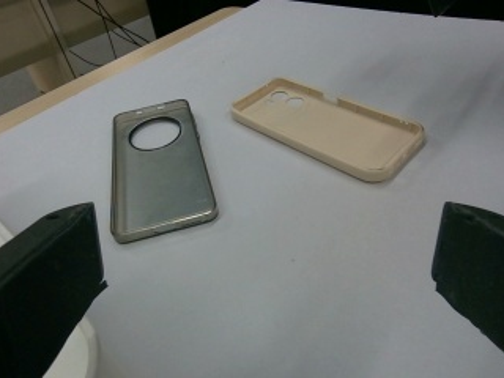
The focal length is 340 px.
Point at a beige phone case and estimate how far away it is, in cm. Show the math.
Position in the image: (356, 137)
Opposite edges: (239, 100), (408, 157)
Span in the image = √((408 − 239)² + (157 − 100)²) = 178 px
Real span ≈ 17.3 cm
Depth = focal length × real span ÷ span in the image = 340 × 17.3 ÷ 178 = 33.0 cm
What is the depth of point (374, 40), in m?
0.45
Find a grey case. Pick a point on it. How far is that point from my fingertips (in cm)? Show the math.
Where the fingertips would meet: at (267, 211), depth ≈ 11.4 cm
Grey case: at (164, 202), depth ≈ 27.0 cm
Forward = object depth − fingertip depth = 27.0 − 11.4 = 15.6 cm
Right of the fingertips ≈ -6.8 cm
Down from the fingertips ≈ 0.3 cm
Total distance = √(forward² + right² + down²) = √(15.6² + (-6.8)² + 0.3²) = 17.0 cm
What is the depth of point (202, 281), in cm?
21.7
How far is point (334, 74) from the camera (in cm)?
39.3
